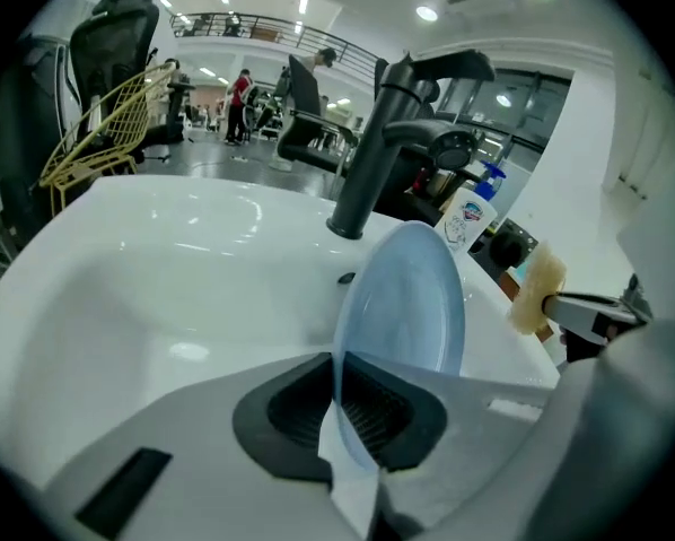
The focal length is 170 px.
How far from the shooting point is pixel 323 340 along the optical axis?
20.4 centimetres

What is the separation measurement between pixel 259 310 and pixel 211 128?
5408mm

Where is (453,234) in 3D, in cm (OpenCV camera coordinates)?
(20.0, -6.2, 26.0)

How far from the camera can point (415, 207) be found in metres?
0.55

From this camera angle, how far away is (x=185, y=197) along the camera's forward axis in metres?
0.14

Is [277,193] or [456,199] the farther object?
[456,199]

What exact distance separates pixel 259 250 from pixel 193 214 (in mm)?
78

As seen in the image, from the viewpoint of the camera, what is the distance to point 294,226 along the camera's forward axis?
17.5 centimetres

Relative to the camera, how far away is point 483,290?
0.27 m

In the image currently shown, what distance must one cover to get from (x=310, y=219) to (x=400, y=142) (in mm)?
121

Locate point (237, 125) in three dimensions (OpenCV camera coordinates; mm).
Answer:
(-1862, -2704, 2317)

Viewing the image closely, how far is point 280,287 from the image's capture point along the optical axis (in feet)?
0.52

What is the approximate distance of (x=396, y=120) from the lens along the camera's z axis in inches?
4.87

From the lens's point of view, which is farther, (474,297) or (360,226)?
(474,297)

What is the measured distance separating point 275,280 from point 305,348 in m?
0.09

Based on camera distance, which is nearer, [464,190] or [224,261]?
[224,261]

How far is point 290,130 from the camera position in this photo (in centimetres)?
77.2
